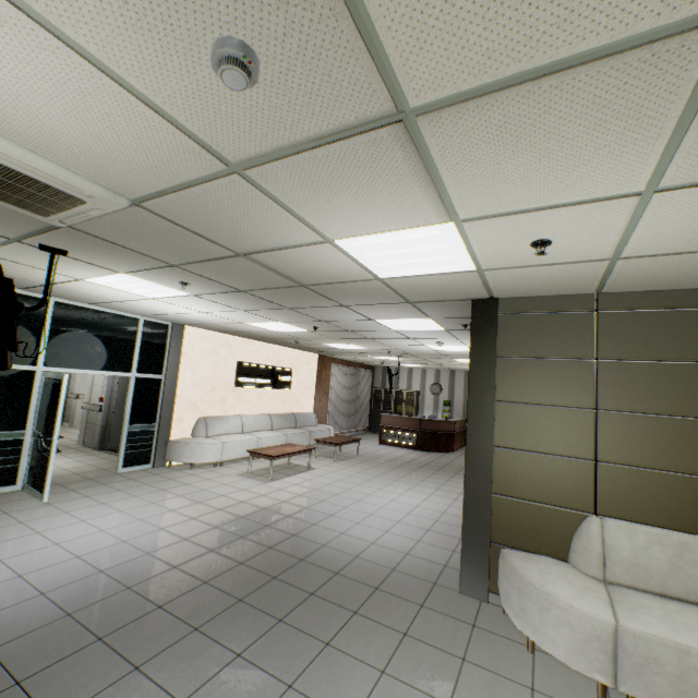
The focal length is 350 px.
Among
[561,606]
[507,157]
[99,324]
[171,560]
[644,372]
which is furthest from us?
[99,324]

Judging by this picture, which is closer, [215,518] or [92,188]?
[92,188]

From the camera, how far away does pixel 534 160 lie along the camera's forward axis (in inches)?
66.6

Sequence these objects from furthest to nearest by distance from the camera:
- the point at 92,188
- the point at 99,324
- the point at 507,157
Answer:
the point at 99,324, the point at 92,188, the point at 507,157

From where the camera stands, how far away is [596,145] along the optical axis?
1561mm

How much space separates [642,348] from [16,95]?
4.80 meters

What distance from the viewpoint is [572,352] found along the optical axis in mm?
3633

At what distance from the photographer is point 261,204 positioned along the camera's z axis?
2.32 metres

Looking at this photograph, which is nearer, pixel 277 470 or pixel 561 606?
pixel 561 606

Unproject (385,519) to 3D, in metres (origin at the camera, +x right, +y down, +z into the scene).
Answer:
(0.61, 2.83, 5.79)

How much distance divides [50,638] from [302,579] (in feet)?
7.04

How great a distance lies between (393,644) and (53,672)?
8.20 feet

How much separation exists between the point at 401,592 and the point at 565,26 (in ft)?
14.7

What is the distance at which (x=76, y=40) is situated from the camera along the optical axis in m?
1.26

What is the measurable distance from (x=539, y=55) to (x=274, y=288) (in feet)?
11.9

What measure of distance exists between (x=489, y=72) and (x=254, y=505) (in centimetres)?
633

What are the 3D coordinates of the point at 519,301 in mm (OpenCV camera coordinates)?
(1926, -535, 3938)

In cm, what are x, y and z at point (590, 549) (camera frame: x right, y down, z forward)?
(220, 182, 318)

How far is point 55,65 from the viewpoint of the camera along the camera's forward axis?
137cm

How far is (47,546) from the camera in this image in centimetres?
408

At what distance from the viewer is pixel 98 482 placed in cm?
649

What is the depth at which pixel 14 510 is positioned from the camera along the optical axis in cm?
498

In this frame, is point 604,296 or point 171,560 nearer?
point 604,296
